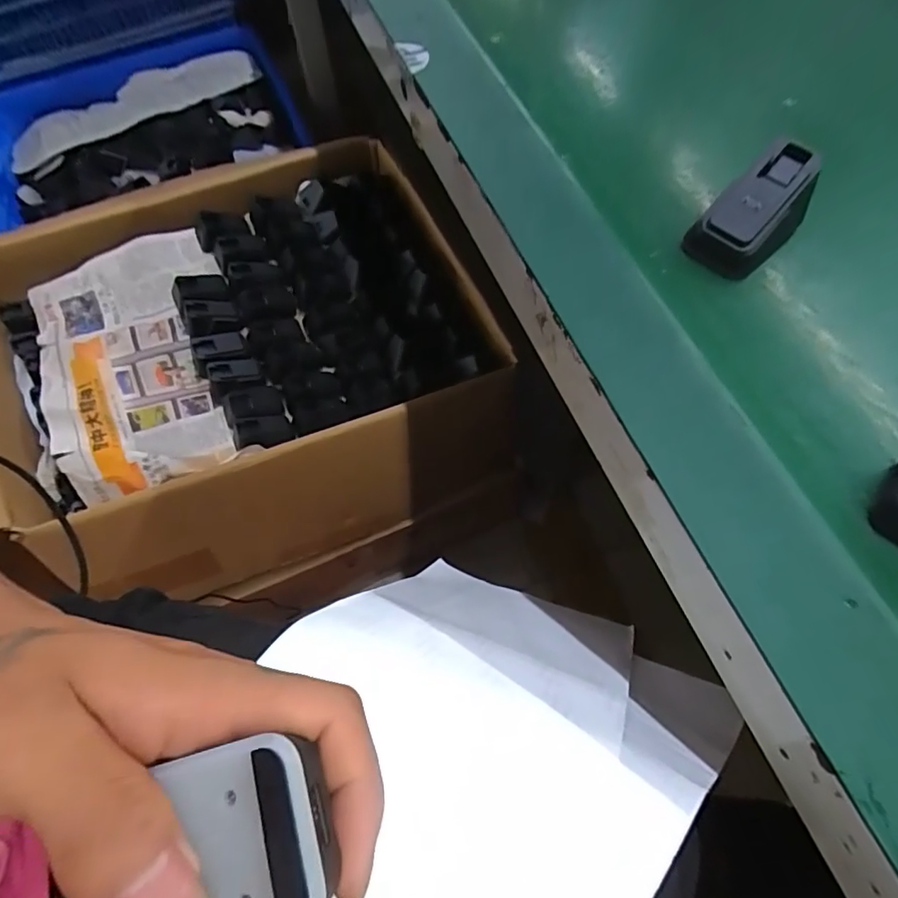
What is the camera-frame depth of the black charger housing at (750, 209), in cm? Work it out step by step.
Edge pixels: (812, 151), (707, 268)
Real size parallel to the image plane: about 8.6 cm
Size in the image = sqrt((812 - 707)^2 + (268 - 151)^2) = 157 px
Focal length: about 520 px
Distance = focal length * real size / size in the image = 520 * 8.6 / 157 = 28.5 cm
